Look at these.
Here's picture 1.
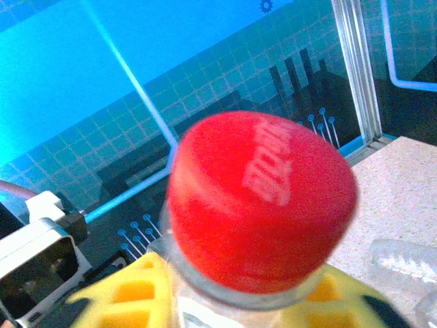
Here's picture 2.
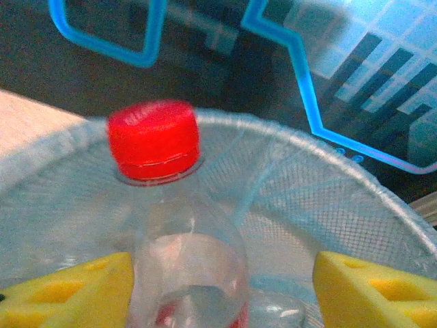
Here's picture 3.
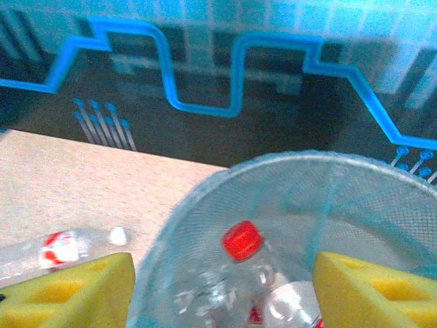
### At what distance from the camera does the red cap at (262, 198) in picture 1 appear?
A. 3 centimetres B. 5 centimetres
B

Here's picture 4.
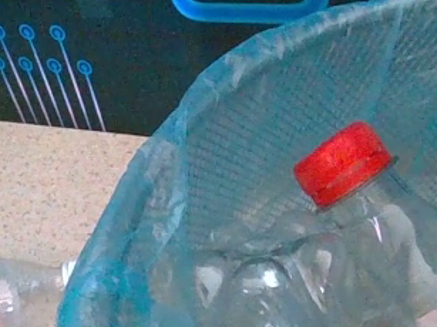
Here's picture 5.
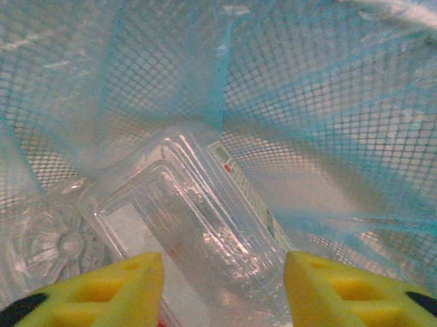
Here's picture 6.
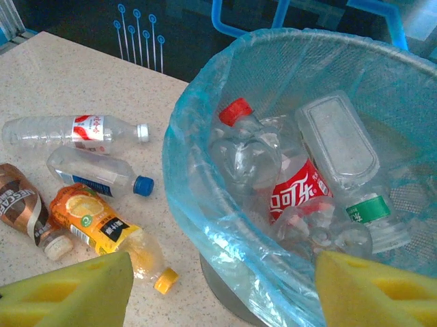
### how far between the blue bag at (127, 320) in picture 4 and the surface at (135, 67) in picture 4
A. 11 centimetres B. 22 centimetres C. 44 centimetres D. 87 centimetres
C

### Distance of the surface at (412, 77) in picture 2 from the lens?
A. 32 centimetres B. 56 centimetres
A

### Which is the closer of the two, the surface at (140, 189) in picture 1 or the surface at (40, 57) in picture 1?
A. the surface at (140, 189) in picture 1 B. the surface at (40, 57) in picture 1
B

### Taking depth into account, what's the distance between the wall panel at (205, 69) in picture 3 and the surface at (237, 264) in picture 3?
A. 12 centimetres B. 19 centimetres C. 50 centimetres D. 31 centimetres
D

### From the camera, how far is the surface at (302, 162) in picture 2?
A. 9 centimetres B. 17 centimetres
B

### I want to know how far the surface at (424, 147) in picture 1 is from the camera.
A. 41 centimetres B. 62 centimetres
B

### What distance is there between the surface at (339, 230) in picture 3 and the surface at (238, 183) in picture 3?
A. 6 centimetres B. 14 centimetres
B

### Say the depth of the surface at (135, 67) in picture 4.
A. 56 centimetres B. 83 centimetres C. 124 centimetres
A

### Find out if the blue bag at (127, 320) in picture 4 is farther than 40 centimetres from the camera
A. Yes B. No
B

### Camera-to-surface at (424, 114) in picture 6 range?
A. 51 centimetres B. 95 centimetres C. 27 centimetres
C

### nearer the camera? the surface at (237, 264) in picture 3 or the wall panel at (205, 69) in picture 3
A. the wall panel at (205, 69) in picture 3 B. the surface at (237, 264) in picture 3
B

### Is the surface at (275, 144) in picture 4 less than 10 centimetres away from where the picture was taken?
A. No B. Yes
A

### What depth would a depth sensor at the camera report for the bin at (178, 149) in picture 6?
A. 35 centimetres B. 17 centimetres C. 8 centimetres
B

